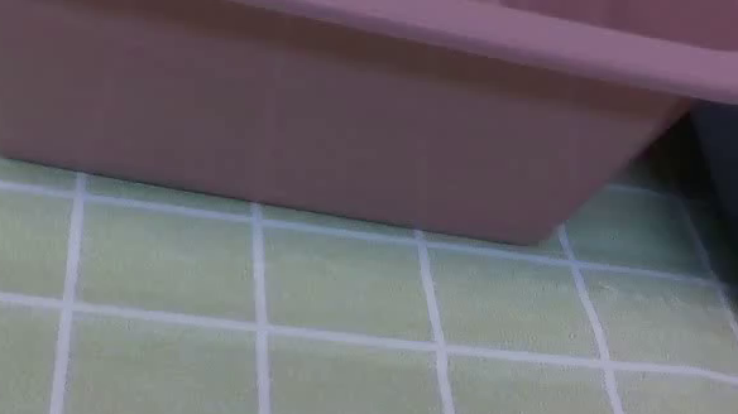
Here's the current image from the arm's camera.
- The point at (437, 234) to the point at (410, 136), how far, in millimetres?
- 50 mm.
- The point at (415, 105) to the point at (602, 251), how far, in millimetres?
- 97 mm.
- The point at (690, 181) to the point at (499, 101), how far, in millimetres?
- 134 mm.
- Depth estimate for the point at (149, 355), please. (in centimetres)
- 26.5 cm.
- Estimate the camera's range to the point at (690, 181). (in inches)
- 15.0 in.
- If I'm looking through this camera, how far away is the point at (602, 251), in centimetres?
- 34.2 cm.
